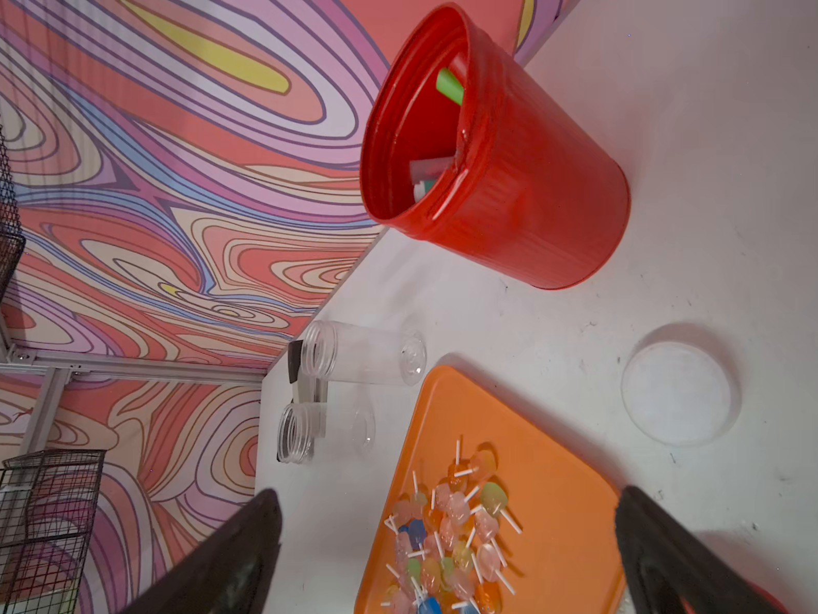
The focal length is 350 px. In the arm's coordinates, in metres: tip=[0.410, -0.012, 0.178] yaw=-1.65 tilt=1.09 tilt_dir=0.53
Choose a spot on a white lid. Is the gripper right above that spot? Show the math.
White lid: at (680, 390)
Going straight down, the gripper lands at: (666, 477)
Error right in the picture ≈ 0.019 m
Error up in the picture ≈ 0.043 m
Picture right, in the arm's axes = (cos(yaw), sin(yaw)) = (cos(-1.65), sin(-1.65)) = (-0.079, -0.997)
Picture up, in the arm's axes = (-sin(yaw), cos(yaw)) = (0.997, -0.079)
Move = error right × picture right + error up × picture up = 0.019 × (-0.079, -0.997) + 0.043 × (0.997, -0.079) = (0.041, -0.022) m
New position = tip + move = (0.410, -0.012) + (0.041, -0.022) = (0.451, -0.034) m
Distance to move = √(0.041² + (-0.022)²) = 0.047 m
Lined up (within 0.02 m)? 0.047 ≥ 0.02, so no
